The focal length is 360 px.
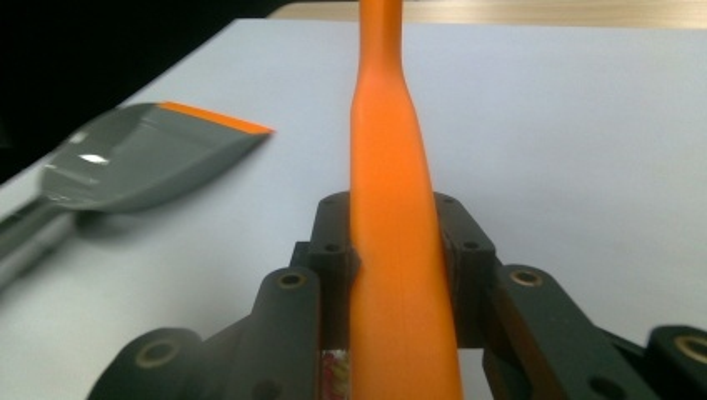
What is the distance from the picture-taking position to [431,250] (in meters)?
0.080

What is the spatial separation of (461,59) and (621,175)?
16.5 centimetres

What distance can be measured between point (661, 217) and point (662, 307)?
48mm

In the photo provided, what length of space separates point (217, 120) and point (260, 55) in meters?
0.128

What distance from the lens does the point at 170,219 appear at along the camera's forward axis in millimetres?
270

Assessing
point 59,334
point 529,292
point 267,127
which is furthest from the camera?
point 267,127

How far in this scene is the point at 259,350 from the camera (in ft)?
0.170

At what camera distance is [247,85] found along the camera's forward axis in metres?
0.383

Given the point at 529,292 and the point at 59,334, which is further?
the point at 59,334

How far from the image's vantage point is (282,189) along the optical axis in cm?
25.9

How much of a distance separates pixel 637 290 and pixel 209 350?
175mm

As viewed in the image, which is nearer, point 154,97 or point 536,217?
point 536,217

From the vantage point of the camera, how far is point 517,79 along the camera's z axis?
0.271 m

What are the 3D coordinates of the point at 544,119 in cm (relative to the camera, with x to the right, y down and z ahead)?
(12.6, -5.3, 23.7)

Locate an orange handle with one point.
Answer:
(392,167)

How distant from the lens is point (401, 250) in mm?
79

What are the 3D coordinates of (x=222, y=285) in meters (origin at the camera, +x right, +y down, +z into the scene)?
(-0.078, 0.052, 0.215)

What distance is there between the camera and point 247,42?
0.464 metres
